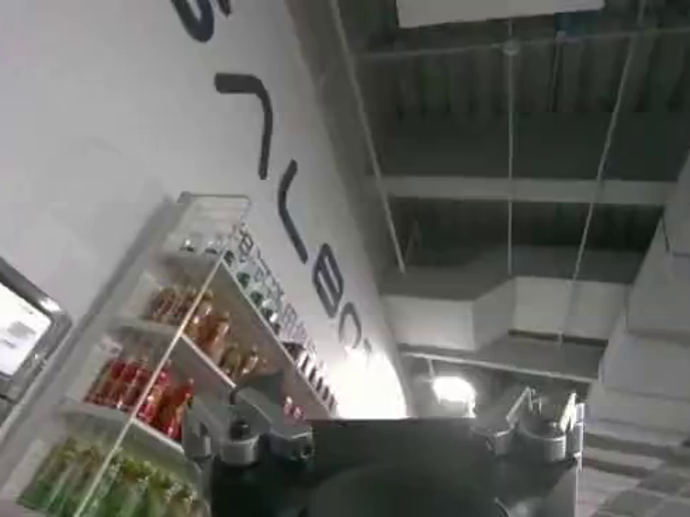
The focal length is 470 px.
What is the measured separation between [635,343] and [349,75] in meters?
3.596

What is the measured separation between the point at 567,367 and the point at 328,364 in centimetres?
320.6

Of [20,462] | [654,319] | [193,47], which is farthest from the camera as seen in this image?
[654,319]

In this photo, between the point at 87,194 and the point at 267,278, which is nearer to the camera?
the point at 87,194

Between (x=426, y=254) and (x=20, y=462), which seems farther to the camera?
(x=426, y=254)

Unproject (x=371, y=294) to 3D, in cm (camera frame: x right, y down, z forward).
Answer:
(28.4, 37.8, 489.3)

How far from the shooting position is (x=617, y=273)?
450.0 cm

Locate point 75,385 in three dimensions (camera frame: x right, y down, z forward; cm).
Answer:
(-91.1, 43.0, 157.6)

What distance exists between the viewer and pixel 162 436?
5.336ft

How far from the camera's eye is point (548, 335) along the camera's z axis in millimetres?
5699

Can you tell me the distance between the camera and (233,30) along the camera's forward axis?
2366mm

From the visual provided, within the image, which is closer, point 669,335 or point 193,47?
point 193,47

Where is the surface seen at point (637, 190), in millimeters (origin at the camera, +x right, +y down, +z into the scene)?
(2211, -513, 3446)

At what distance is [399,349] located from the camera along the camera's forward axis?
5.980 metres

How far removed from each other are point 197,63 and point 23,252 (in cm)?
114.6

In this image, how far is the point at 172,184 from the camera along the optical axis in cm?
204.9

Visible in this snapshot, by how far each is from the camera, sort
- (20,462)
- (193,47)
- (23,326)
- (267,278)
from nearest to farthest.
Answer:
(23,326) < (20,462) < (193,47) < (267,278)

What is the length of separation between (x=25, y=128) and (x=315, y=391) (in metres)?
1.959

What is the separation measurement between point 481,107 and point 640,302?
7.109ft

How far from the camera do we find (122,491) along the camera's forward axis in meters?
1.638

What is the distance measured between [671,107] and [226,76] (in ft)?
11.193

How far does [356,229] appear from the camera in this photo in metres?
4.267

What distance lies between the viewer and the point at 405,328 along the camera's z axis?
18.125ft
